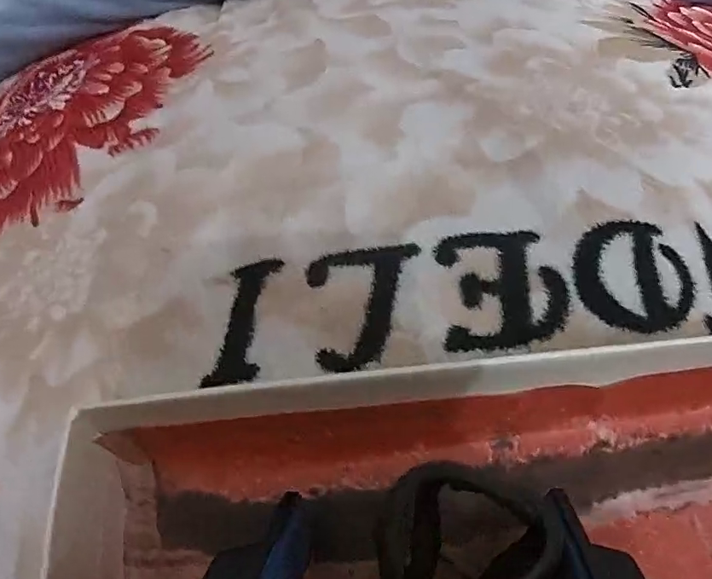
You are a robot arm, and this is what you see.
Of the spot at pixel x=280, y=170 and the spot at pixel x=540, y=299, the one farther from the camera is the spot at pixel x=280, y=170.
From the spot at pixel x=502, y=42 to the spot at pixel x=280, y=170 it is 17.2 cm.
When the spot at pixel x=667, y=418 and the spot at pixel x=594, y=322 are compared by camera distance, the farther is the spot at pixel x=594, y=322.
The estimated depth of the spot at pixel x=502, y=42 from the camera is 29.1 cm.
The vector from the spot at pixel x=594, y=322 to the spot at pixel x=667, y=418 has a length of 3.9 cm.
